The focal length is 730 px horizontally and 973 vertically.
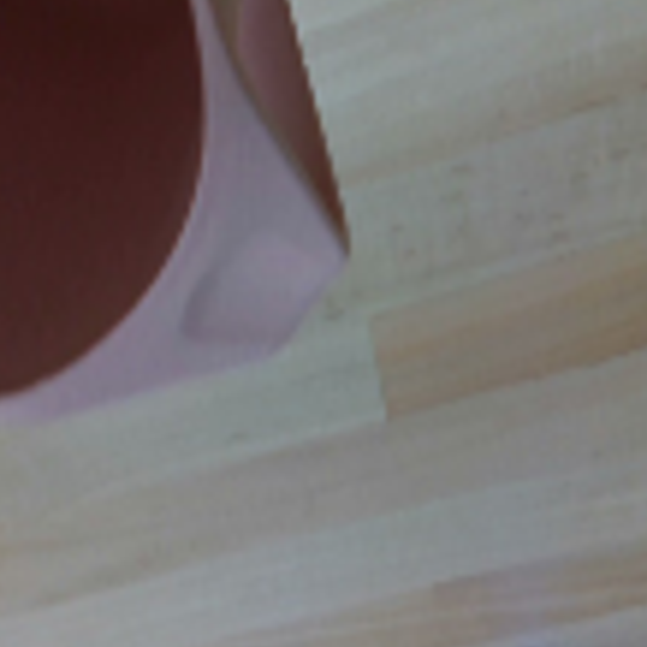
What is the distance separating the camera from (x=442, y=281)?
0.229 m

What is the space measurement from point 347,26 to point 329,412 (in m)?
0.104

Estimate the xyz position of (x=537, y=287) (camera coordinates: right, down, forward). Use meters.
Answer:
(0.067, -0.008, 0.230)

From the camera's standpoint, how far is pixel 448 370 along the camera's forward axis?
0.246m

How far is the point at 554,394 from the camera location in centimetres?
25.1

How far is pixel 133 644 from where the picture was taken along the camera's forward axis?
31.7 cm

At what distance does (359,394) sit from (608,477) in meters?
0.098

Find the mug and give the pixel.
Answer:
(240,264)

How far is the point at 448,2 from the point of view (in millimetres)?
188

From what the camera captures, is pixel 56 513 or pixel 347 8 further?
pixel 56 513

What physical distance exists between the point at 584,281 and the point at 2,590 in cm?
23.8

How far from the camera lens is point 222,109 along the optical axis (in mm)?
94

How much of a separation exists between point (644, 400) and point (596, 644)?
107 millimetres

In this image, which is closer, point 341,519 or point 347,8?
point 347,8

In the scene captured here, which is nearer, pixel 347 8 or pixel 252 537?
pixel 347 8

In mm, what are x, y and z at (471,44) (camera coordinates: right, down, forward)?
(39, -55, 193)

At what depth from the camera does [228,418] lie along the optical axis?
25.6 centimetres

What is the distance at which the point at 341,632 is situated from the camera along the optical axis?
1.031 ft
